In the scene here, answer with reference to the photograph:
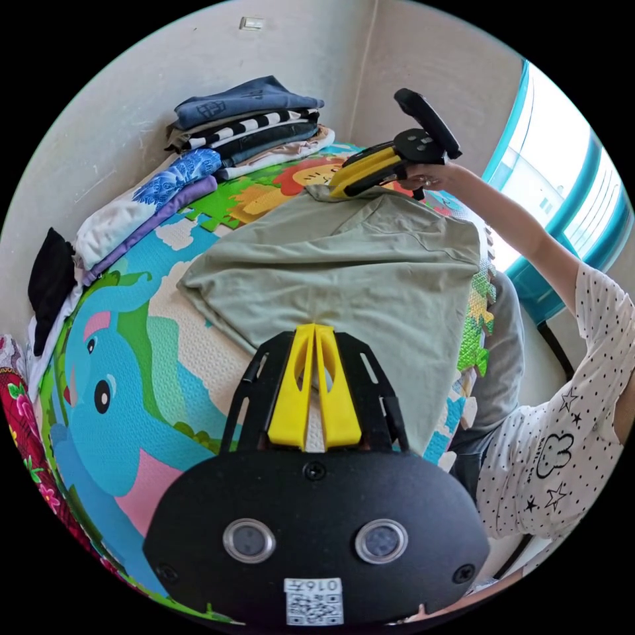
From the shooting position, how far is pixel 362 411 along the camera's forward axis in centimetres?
6.8

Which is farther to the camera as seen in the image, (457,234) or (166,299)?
(457,234)

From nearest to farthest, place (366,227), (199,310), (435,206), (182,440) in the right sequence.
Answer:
(182,440) < (199,310) < (366,227) < (435,206)

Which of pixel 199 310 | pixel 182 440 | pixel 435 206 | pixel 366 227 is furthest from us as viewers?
pixel 435 206

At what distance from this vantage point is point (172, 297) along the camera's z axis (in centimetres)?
26.8

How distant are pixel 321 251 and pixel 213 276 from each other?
0.182 meters

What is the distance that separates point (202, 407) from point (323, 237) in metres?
0.332

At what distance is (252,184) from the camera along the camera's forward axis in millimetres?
459

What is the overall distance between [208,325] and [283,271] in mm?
143

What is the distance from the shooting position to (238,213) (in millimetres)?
381

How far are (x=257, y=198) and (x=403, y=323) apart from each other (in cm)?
47.0

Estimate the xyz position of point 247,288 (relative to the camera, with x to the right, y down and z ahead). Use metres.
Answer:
(-0.113, -0.052, 0.267)

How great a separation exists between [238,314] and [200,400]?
0.131 metres

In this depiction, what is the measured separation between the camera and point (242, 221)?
36.5 cm

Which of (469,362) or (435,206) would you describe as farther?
(435,206)

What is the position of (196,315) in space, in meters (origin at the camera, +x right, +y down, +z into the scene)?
(-0.199, -0.011, 0.258)

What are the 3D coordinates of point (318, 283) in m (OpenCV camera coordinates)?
(-0.005, -0.059, 0.276)

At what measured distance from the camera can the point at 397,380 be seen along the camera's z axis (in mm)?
230

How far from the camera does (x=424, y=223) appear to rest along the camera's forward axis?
0.385 meters

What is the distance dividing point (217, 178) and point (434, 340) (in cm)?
77.5

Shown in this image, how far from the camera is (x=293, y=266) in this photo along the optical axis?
0.948 feet

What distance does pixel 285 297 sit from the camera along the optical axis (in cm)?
26.5
